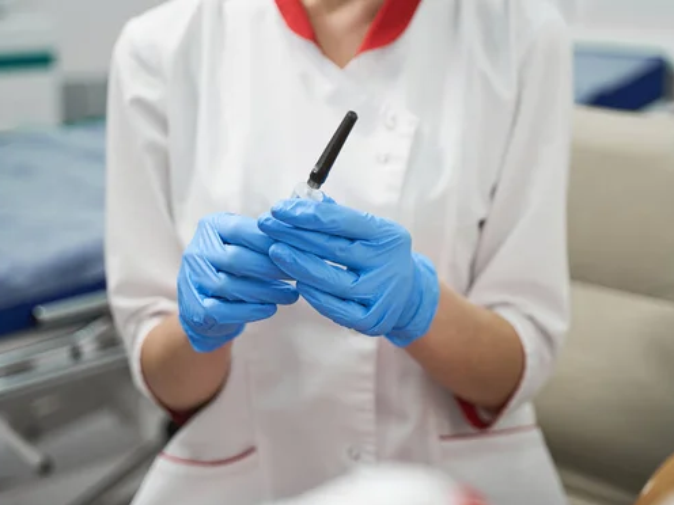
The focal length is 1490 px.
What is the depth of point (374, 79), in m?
1.40
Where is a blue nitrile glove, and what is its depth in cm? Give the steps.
Location: (368, 270)
Edges: (271, 212), (432, 319)
Span in pixels = √((432 - 271)² + (319 - 212)²) = 193 px
True span ≈ 16.0 cm
Distance = focal length × true span / span in pixels = 1490 × 16.0 / 193 = 123.5 cm
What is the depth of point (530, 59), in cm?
138.6
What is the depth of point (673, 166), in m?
1.69
